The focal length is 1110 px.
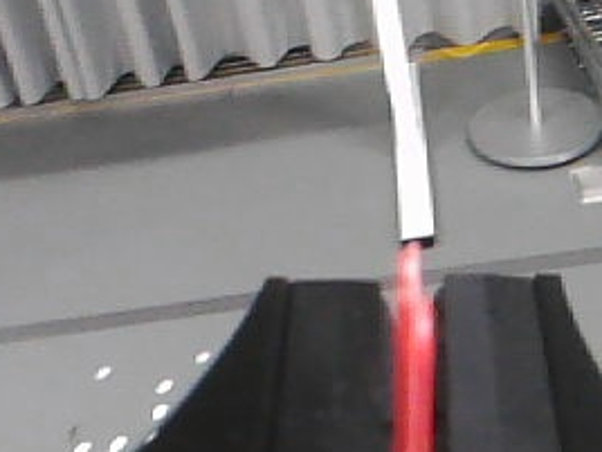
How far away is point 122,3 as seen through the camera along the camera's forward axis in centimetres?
243.1

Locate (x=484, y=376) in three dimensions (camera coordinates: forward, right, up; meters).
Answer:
(0.102, 0.017, -0.014)

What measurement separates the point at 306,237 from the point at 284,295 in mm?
1894

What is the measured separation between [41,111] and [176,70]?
0.322 meters

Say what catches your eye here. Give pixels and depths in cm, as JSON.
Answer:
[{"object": "slim red plastic spoon", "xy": [412, 437], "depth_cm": 9.7}]

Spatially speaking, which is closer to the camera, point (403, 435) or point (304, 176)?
point (403, 435)

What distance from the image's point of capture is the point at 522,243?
6.160 ft

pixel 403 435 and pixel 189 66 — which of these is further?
pixel 189 66

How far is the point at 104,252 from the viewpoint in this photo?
2102 millimetres

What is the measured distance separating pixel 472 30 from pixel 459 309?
243.3cm

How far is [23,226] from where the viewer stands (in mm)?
2238

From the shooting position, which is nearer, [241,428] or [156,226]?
[241,428]

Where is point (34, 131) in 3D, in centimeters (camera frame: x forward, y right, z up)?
(254.6, -59.1, 21.5)

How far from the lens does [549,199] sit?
6.433 feet

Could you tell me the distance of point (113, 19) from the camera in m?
2.493

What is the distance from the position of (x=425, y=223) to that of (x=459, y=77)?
1.868 ft

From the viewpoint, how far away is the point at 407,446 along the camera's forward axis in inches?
3.79

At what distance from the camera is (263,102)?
8.028 feet
